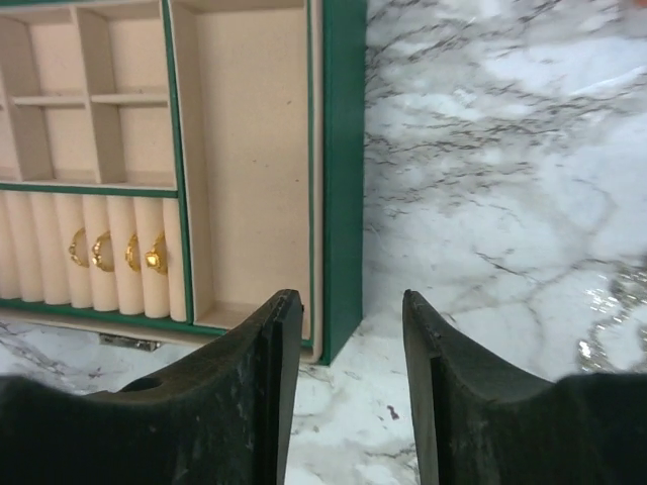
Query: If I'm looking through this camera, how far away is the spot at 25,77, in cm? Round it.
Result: 24 cm.
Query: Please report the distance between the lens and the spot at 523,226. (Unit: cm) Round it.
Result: 21 cm.
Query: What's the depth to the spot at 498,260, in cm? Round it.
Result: 22 cm.
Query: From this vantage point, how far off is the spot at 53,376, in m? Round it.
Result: 0.35 m.
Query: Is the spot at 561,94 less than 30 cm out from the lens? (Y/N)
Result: Y.
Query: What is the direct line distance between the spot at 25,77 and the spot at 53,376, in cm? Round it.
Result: 22 cm.
